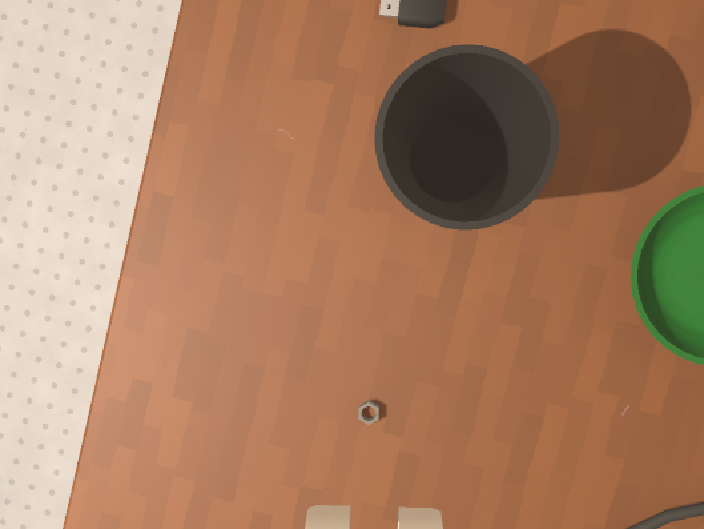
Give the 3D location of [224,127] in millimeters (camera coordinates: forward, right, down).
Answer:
(369, -62, -66)

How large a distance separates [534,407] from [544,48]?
0.169 m

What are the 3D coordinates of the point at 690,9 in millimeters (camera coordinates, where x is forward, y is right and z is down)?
(350, 156, -117)

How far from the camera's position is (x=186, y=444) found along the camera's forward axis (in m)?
0.377

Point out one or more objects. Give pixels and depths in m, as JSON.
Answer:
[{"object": "cup", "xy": [466, 136], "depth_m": 0.356}, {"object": "nut", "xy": [369, 420], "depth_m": 0.366}, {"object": "plug", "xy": [414, 3], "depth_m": 0.350}]

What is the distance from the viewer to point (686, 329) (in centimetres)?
35.1

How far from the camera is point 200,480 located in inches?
14.87

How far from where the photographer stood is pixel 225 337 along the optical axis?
0.373m

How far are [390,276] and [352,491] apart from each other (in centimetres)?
10.7

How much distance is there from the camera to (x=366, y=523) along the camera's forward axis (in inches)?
14.67

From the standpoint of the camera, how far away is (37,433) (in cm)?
113.4

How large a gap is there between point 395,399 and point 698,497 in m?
0.151

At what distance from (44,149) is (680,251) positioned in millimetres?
983

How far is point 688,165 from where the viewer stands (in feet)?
1.159

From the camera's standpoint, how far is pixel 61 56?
3.625 feet
